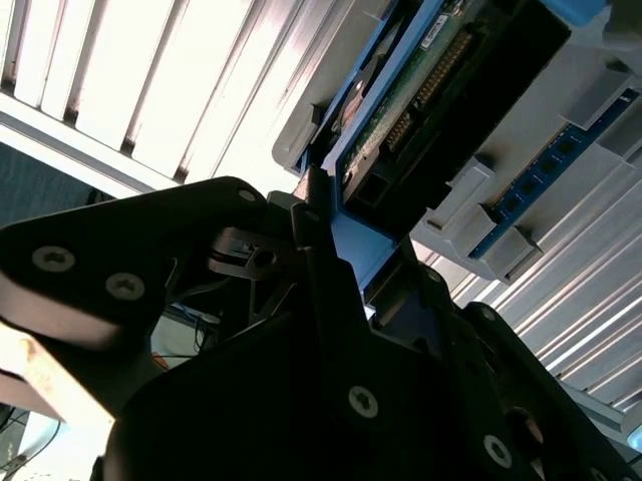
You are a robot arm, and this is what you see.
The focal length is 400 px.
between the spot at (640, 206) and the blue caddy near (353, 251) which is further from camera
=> The spot at (640, 206) is the farther one.
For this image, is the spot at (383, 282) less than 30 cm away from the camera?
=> yes
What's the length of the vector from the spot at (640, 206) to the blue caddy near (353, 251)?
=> Looks like 28.1 cm.
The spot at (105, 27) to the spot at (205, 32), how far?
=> Roughly 5.9 cm.
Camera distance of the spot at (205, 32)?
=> Around 23.5 cm.
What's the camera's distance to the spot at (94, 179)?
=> Close to 28.6 cm.
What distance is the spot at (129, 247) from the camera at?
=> 7.7 cm, roughly.
